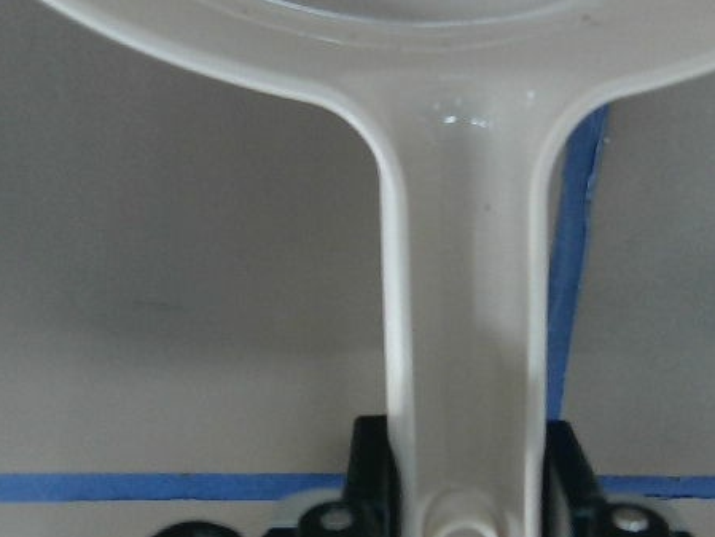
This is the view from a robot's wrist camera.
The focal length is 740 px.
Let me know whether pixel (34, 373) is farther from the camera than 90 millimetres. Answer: Yep.
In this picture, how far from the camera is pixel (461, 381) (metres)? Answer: It's about 0.143 metres away.
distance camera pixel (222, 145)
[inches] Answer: It's about 7.8 inches away.
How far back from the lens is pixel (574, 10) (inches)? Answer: 6.3 inches.
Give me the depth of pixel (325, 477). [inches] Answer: It's about 8.7 inches away.
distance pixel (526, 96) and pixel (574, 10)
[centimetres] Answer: Best guess: 3.6 centimetres.
